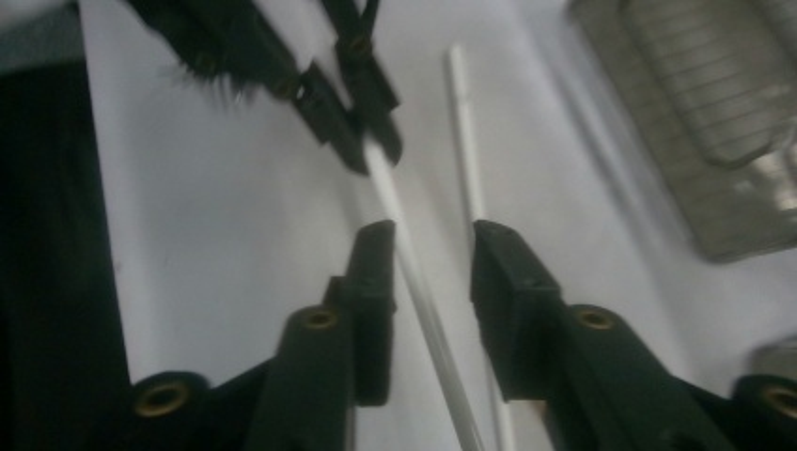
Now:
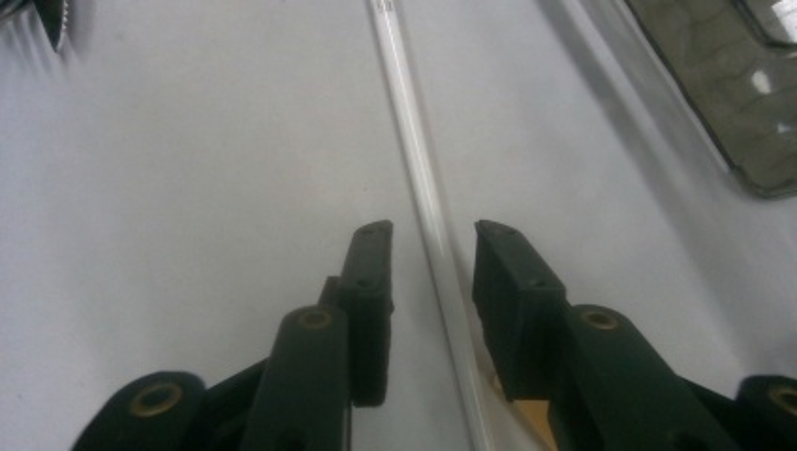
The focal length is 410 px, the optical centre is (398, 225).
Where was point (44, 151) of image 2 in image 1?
[211, 159]
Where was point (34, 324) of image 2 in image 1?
[189, 278]
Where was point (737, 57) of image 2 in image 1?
[696, 165]
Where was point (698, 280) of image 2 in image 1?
[662, 315]
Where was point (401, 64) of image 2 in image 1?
[468, 135]
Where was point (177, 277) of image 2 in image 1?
[293, 260]
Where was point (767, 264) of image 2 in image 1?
[713, 310]
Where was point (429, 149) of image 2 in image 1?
[481, 196]
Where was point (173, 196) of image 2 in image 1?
[297, 203]
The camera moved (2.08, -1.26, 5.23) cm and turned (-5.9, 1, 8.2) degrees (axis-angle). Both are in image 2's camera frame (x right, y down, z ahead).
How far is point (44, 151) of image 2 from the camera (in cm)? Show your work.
Same point in image 1: (211, 159)
Lens distortion: small
With the camera's turn undone = (211, 159) rotated by (5.9, -1, -8.2) degrees = (188, 143)
Parallax in x = 188 - 44 = 144 px
Pixels from centre = 188 - 398 = -210 px
Depth = (focal length * move right - pixels from centre * move ahead) / parallax = (410 * 2.08 - (-210) * 5.23) / 144 = (852.8 - (-1098.3)) / 144 = 1951.1 / 144 = 13.5 cm
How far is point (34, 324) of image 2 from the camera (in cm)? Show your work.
Same point in image 1: (189, 278)
Lens distortion: small
With the camera's turn undone = (189, 278) rotated by (5.9, -1, -8.2) degrees = (189, 266)
Parallax in x = 189 - 34 = 155 px
Pixels from centre = 189 - 398 = -209 px
Depth = (focal length * move right - pixels from centre * move ahead) / parallax = (410 * 2.08 - (-209) * 5.23) / 155 = (852.8 - (-1093.07)) / 155 = 1945.87 / 155 = 12.6 cm
